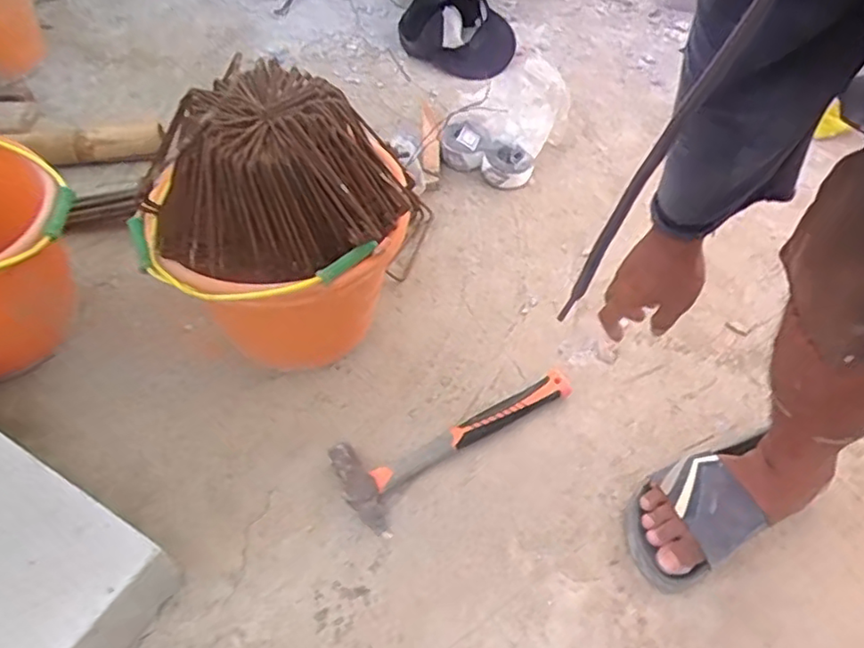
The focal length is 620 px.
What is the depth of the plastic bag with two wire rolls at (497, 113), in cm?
110.2
